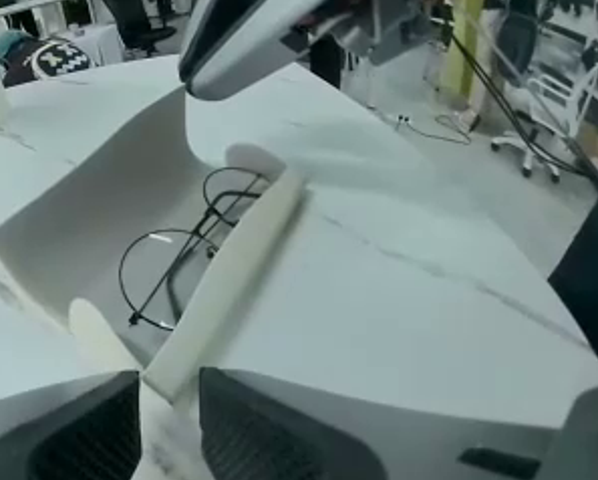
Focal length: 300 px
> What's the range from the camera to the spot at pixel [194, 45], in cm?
16.4 centimeters
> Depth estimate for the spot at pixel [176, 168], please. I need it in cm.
19.4 centimeters
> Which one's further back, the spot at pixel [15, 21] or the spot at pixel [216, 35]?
The spot at pixel [15, 21]
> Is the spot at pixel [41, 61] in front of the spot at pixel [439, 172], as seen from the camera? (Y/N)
N
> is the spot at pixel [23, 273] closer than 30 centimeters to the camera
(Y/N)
Y
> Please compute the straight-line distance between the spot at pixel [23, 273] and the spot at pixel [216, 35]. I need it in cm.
18.6 centimeters
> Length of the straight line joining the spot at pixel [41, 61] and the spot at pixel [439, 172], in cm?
125.4 centimeters
